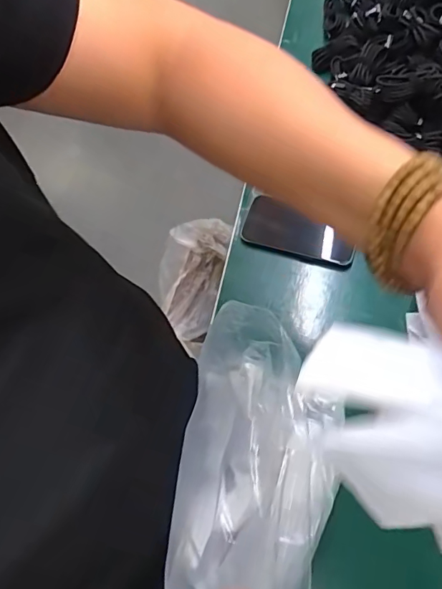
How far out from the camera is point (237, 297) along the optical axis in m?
0.576

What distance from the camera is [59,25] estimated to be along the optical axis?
0.229 meters

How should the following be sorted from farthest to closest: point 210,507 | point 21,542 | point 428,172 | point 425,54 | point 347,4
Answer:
1. point 347,4
2. point 425,54
3. point 210,507
4. point 21,542
5. point 428,172

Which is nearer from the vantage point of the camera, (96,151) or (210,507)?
(210,507)

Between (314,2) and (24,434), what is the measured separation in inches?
39.65

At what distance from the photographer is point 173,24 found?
0.842 ft

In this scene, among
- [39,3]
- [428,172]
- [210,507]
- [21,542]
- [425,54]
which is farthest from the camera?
[425,54]

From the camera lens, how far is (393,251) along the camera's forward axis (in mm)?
187

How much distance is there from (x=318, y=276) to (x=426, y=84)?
10.89 inches

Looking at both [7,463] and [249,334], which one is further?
[249,334]

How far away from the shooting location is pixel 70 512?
294mm

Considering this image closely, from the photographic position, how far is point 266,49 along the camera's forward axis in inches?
9.89

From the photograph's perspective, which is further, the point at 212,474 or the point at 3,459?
the point at 212,474

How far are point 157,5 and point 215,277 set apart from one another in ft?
2.587

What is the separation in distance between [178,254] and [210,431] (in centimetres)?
61.4

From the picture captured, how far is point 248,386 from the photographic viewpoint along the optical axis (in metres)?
0.433

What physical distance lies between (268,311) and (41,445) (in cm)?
32.0

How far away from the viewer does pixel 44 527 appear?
0.289 metres

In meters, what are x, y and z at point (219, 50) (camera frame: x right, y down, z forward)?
(0.001, -0.145, 0.253)

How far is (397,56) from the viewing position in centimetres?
57.4

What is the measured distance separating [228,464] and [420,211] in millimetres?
295

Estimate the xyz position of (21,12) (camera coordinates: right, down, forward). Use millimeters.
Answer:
(-94, -138, 221)

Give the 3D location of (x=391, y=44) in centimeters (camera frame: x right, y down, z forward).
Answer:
(25.2, -36.9, 58.7)
